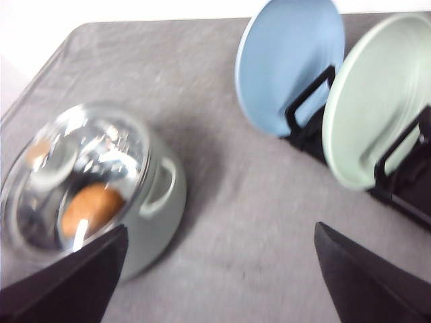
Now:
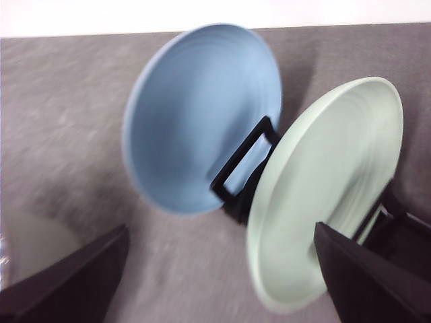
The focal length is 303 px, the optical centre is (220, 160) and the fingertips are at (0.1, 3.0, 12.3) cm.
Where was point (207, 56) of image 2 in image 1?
[295, 12]
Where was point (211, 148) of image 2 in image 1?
[285, 89]
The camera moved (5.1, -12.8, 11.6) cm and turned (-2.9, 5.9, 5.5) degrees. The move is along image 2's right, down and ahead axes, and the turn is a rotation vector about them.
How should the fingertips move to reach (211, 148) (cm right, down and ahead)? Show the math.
Same point in image 1: (285, 89)
Lens distortion: small
With the camera's turn undone = (285, 89) rotated by (2.9, -5.9, -5.5) degrees = (246, 69)
Shift in y = 69 - 148 = -79 px
Pixels from centre = 69 - 160 = -91 px
Depth = (focal length * move down - pixels from centre * move ahead) / shift = (303 * (-12.8) - (-91) * 11.6) / (-79) = (-3878.4 - (-1055.6)) / (-79) = -2822.8 / (-79) = 35.7 cm
Right of the camera = (x - centre x) * depth / focal length = (211 - 220) * 35.7 / 303 = -1.1 cm
Down from the camera = (y - centre y) * depth / focal length = (148 - 160) * 35.7 / 303 = -1.4 cm
From the fingertips = (right, down, depth) - fingertips = (-1.1, -1.4, 35.7) - (0.1, 3.0, 12.3) = (-1.2, -4.4, 23.4) cm
Would closing now pinch that exact spot? no
